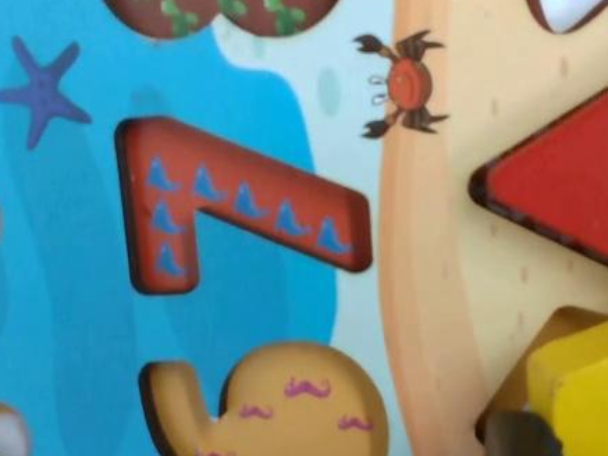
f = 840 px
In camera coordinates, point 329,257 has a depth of 14 cm.
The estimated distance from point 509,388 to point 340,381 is 3 cm.
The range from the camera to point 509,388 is 13 cm.
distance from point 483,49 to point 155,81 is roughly 5 cm
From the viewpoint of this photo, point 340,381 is 14 cm away.
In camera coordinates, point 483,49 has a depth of 13 cm.
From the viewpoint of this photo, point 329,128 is 13 cm away.
